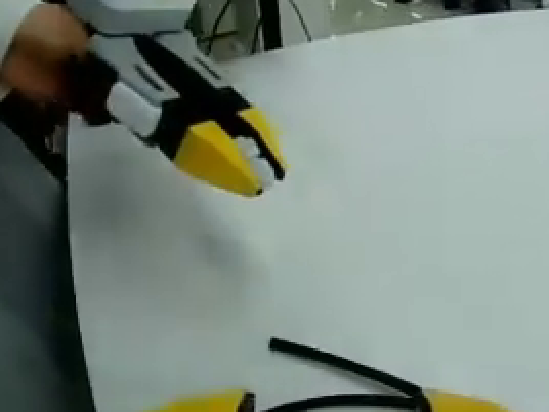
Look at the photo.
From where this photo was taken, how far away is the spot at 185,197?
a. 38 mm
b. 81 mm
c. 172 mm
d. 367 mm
d
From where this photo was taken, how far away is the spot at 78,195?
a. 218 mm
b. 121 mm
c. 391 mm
c
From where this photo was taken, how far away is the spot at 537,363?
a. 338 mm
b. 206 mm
b
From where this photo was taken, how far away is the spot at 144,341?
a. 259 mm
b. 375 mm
a
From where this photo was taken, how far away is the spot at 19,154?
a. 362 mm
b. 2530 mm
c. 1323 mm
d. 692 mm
a
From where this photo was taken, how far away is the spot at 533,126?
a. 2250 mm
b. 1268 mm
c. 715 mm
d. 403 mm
d
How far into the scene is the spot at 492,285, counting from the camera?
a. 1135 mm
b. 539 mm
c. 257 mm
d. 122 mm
c
